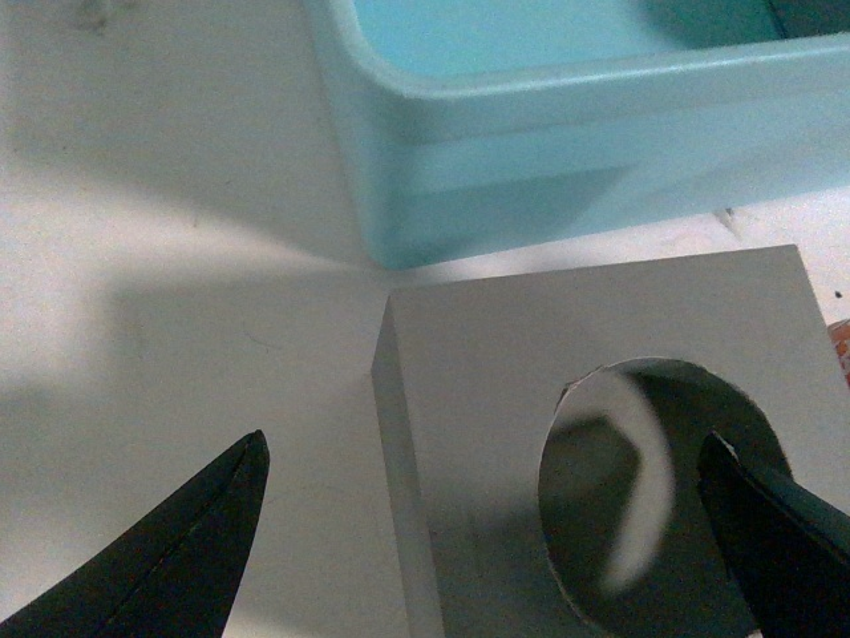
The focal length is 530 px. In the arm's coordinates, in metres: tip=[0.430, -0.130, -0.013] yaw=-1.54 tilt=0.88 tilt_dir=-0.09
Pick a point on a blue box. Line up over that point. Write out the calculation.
Blue box: pixel (530, 146)
Going straight down, the gripper lands at: (470, 438)
Offset right in the picture ≈ 0.010 m
Offset up in the picture ≈ 0.059 m
Picture right, in the arm's axes = (cos(yaw), sin(yaw)) = (cos(-1.54), sin(-1.54)) = (0.031, -1.000)
Picture up, in the arm's axes = (-sin(yaw), cos(yaw)) = (1.000, 0.031)
Move = offset right × picture right + offset up × picture up = 0.010 × (0.031, -1.000) + 0.059 × (1.000, 0.031) = (0.059, -0.008) m
Goal = tip + move = (0.430, -0.130) + (0.059, -0.008) = (0.489, -0.138) m
Distance to move = √(0.059² + (-0.008)²) = 0.060 m
Already lined up (within 0.02 m)? 0.060 ≥ 0.02, so no
